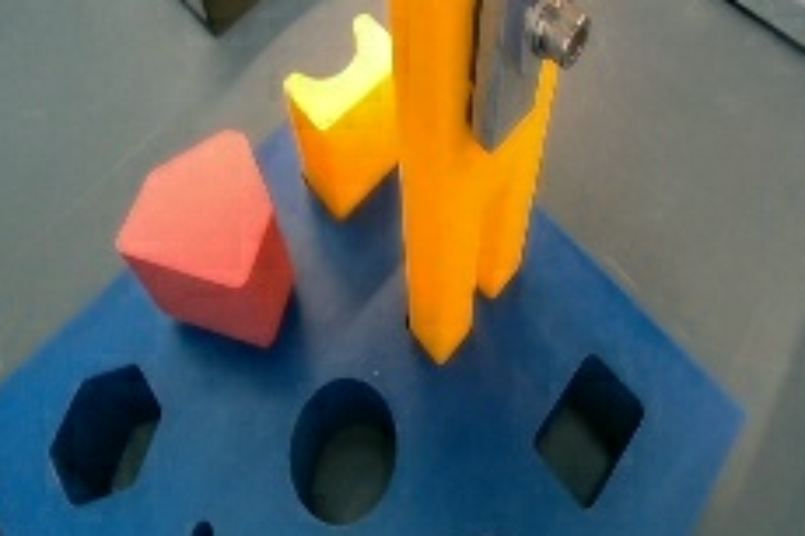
Prompt: Tell me how far into the scene the block @ (201, 232) sits, measured from the camera. Tell me briefly.
Response: Maybe 198 mm.

Prompt: Tell me the width of the block @ (201, 232) in the real world. Answer in a sentence.
Response: My estimate is 53 mm.

